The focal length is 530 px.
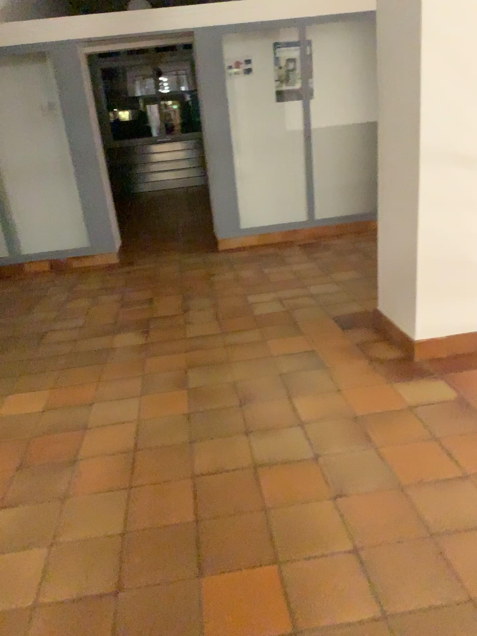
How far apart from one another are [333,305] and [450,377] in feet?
4.15

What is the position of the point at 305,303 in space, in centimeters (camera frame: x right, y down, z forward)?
(50, -6, 386)

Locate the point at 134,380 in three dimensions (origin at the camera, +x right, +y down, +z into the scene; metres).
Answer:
(-0.58, 0.39, 2.97)

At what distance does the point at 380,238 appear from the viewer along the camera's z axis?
10.1 feet

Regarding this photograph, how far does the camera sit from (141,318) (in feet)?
12.9

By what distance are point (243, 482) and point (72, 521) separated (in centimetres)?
65

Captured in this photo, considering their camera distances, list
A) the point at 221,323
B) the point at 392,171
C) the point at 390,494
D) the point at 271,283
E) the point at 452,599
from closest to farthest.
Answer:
the point at 452,599
the point at 390,494
the point at 392,171
the point at 221,323
the point at 271,283

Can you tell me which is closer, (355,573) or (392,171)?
(355,573)

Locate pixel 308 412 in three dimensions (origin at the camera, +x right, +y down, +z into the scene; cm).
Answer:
(33, 48, 248)

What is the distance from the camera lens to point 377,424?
2.32 metres

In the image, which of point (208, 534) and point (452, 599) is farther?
point (208, 534)

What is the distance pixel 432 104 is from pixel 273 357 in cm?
155

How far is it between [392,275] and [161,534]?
1955 millimetres

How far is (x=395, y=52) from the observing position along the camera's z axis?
248 centimetres

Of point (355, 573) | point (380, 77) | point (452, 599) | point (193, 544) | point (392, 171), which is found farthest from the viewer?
point (392, 171)

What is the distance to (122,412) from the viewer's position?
8.69ft

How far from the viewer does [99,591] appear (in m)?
1.63

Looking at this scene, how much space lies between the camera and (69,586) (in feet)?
5.45

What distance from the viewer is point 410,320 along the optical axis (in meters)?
2.87

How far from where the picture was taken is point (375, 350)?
3.00 metres

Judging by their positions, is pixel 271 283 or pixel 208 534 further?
pixel 271 283

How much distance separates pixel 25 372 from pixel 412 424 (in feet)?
7.44

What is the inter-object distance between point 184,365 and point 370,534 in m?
1.60
